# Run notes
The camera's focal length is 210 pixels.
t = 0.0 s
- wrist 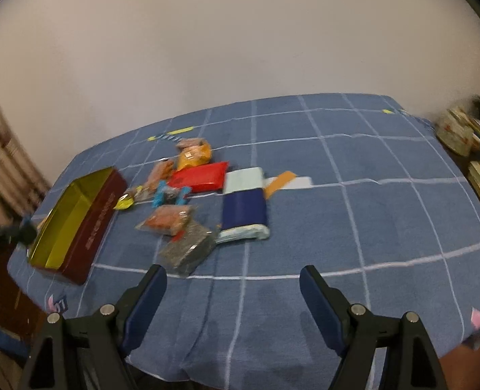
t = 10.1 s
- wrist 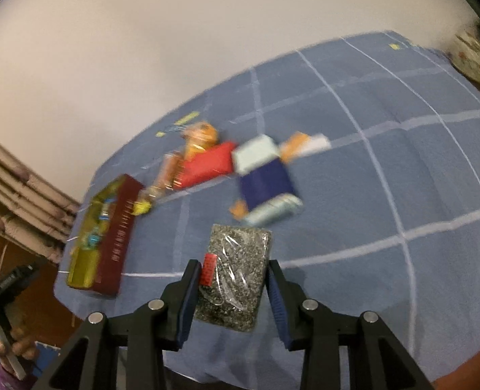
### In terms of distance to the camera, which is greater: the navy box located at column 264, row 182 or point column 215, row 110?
point column 215, row 110

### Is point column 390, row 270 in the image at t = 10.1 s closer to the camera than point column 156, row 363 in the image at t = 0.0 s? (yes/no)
yes

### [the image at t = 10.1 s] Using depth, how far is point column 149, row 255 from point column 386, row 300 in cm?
approx. 30.3 cm

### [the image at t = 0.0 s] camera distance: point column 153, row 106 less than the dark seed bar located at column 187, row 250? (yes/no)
no

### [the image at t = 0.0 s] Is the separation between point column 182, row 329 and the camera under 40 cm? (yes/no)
yes

